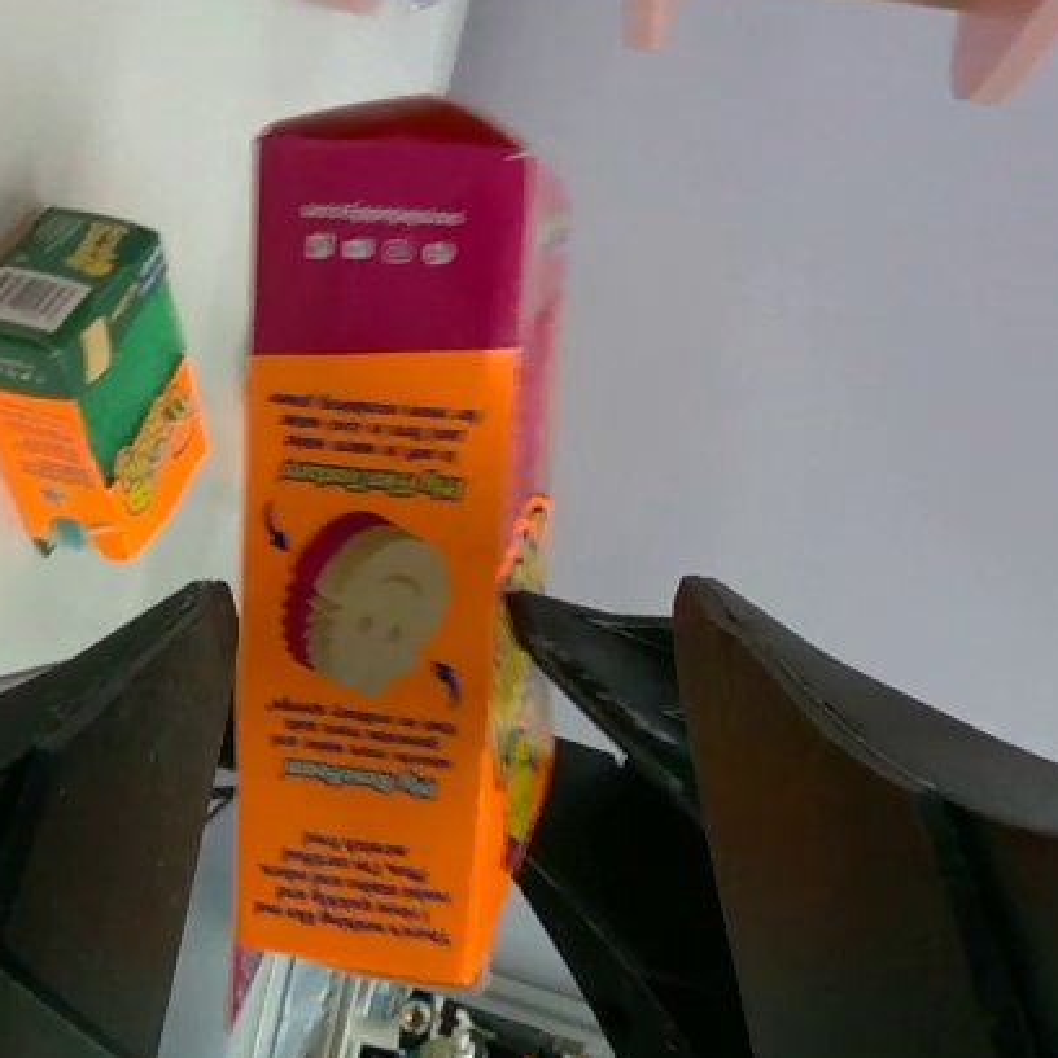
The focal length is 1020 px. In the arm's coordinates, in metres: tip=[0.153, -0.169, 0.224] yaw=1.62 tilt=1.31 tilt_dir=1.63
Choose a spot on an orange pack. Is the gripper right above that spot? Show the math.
Orange pack: at (392, 717)
Where the gripper would land: (447, 603)
Offset right in the picture ≈ -0.013 m
Offset up in the picture ≈ -0.014 m
Picture right, in the arm's axes = (cos(yaw), sin(yaw)) = (cos(1.62), sin(1.62)) = (-0.049, 0.999)
Picture up, in the arm's axes = (-sin(yaw), cos(yaw)) = (-0.999, -0.049)
Move = offset right × picture right + offset up × picture up = -0.013 × (-0.049, 0.999) + (-0.014) × (-0.999, -0.049) = (0.015, -0.012) m
New position = tip + move = (0.153, -0.169) + (0.015, -0.012) = (0.168, -0.181) m
Length of the move = √(0.015² + (-0.012)²) = 0.019 m
Lined up (within 0.02 m)? 0.019 < 0.02, so yes
